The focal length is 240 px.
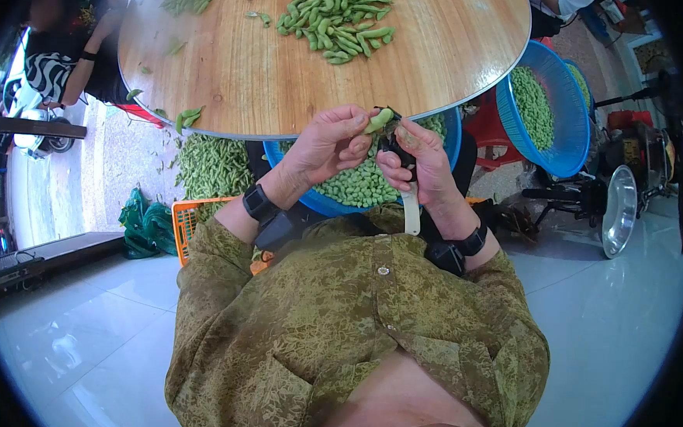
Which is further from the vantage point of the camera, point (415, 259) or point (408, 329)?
point (415, 259)

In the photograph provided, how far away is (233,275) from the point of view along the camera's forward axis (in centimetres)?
28.2

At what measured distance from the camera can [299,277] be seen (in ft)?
0.77

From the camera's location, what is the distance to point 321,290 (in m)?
0.22

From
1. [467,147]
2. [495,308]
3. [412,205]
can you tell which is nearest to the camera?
[495,308]

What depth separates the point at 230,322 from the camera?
0.666ft

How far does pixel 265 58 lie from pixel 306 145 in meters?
0.19

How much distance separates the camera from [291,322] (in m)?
0.18

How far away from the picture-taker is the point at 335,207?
0.49 meters

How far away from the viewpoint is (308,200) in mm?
476

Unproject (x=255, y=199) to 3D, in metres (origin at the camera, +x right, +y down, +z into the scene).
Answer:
(-0.112, -0.018, 0.295)

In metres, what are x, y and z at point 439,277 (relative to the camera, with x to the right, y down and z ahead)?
(0.109, 0.072, 0.244)

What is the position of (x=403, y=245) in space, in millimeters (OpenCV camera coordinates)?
(81, 42, 302)

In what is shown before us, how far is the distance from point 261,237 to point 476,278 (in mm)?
331

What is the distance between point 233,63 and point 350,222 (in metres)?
0.35

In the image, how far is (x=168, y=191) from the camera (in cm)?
110.4

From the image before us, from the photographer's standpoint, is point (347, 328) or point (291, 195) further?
point (291, 195)

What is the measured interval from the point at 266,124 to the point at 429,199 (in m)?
0.26

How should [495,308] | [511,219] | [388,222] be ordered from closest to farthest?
[495,308], [388,222], [511,219]

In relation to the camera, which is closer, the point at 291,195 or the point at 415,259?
the point at 415,259

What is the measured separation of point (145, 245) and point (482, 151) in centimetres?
193.7

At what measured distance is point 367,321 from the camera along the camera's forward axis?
0.637ft

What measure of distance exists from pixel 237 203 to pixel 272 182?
5.8 centimetres
